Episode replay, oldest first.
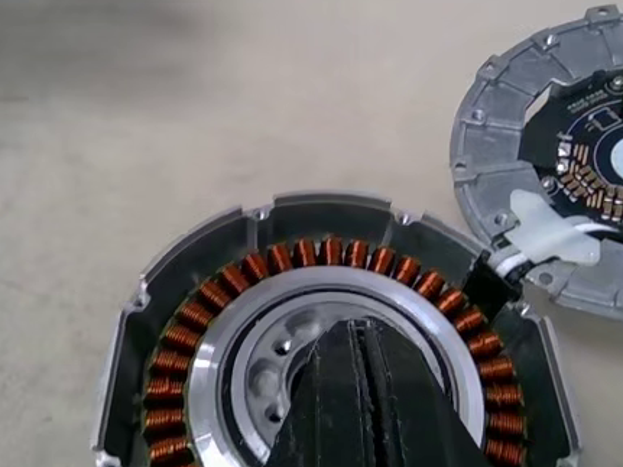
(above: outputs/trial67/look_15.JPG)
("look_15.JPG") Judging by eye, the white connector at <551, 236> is 12.7 cm from the camera.
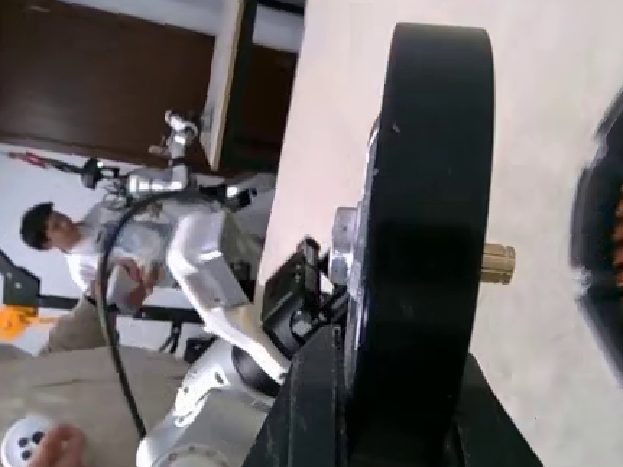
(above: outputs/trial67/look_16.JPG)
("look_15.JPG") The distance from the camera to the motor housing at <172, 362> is 11.4 cm.
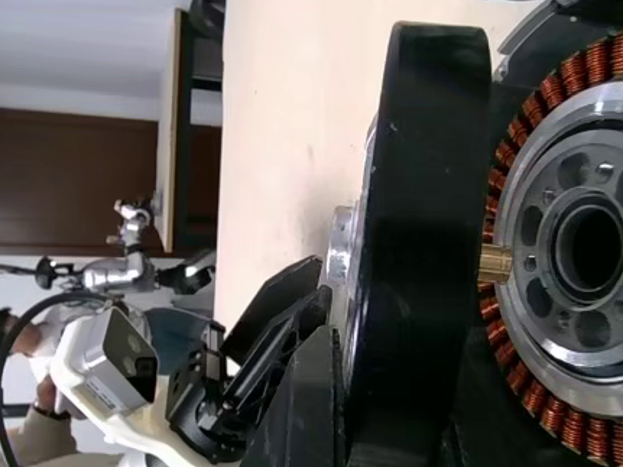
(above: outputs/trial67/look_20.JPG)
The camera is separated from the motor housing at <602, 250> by 11.7 cm.
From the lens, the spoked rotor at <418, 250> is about 6.4 cm away.
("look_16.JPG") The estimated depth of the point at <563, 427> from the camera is 20.5 cm.
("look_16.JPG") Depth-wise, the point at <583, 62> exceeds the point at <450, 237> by 17.2 cm.
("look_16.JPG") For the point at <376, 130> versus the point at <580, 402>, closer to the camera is the point at <376, 130>.
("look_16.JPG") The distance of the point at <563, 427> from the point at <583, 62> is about 14.4 cm.
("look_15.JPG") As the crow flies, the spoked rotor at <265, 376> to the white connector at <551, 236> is 6.9 cm.
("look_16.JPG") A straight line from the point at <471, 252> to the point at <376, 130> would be 2.2 cm long.
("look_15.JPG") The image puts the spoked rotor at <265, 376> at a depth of 11.3 cm.
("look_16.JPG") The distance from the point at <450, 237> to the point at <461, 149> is 1.2 cm.
